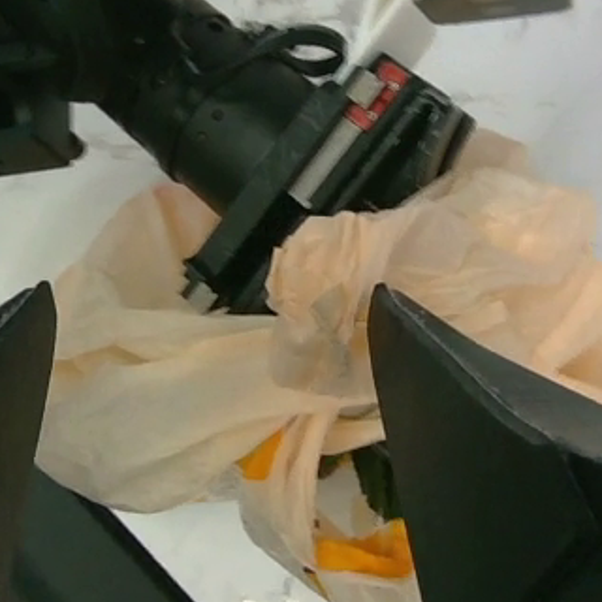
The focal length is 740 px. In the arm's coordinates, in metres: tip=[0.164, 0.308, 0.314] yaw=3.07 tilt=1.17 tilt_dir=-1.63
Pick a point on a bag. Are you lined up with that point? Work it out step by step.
Bag: pixel (168, 394)
Going straight down, the gripper lands at: (222, 348)
Error right in the image: about -0.018 m
Error up in the image: about -0.012 m
Image right, in the arm's axes = (cos(yaw), sin(yaw)) = (cos(3.07), sin(3.07)) = (-0.997, 0.072)
Image up, in the arm's axes = (-sin(yaw), cos(yaw)) = (-0.072, -0.997)
Move = error right * image right + error up * image up = -0.018 * (-0.997, 0.072) + (-0.012) * (-0.072, -0.997) = (0.019, 0.011) m
Target = tip + move = (0.164, 0.308) + (0.019, 0.011) = (0.183, 0.319) m
Length of the move = sqrt(0.019^2 + 0.011^2) = 0.022 m
Lined up (within 0.02 m)? 0.022 >= 0.02, so no
